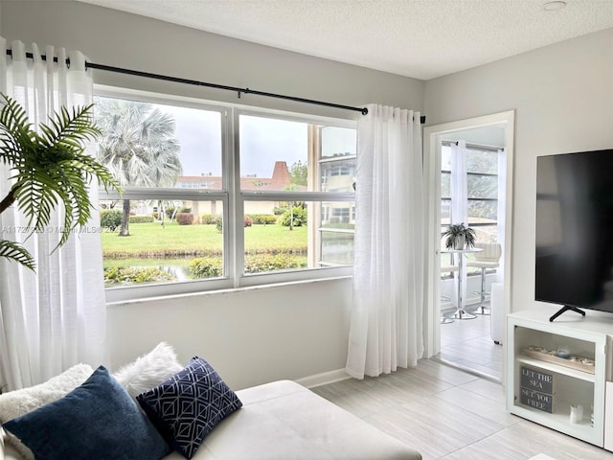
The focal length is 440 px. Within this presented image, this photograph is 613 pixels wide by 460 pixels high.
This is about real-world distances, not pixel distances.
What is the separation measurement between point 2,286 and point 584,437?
3409 millimetres

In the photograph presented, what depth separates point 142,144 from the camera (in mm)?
2869

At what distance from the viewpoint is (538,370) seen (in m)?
3.00

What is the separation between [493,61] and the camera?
141 inches

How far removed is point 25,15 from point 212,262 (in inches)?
71.4

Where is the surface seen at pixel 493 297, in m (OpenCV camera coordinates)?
(1.97, 0.71, 4.67)

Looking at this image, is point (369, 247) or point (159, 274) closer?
point (159, 274)

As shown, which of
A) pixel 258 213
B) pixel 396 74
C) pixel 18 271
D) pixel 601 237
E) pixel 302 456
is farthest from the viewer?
pixel 396 74

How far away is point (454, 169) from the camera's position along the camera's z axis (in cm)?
619

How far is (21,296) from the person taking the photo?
2338 millimetres

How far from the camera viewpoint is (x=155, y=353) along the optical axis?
2.17m

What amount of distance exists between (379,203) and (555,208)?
1277 millimetres

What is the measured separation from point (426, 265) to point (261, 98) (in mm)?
2165

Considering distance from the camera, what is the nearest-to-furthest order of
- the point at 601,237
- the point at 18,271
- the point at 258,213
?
the point at 18,271 → the point at 601,237 → the point at 258,213

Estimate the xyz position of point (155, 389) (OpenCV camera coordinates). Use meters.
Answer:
(-0.66, 0.69, 1.92)

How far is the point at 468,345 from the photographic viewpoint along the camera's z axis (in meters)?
4.61

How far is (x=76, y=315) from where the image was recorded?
249cm

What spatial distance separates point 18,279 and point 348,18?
2.41m

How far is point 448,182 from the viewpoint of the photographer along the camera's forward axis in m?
6.29

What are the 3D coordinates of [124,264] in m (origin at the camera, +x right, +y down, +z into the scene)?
(-1.18, 0.22, 2.86)

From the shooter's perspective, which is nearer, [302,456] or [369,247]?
[302,456]

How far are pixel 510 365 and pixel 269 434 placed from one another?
1.98m

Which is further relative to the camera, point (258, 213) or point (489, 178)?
point (489, 178)
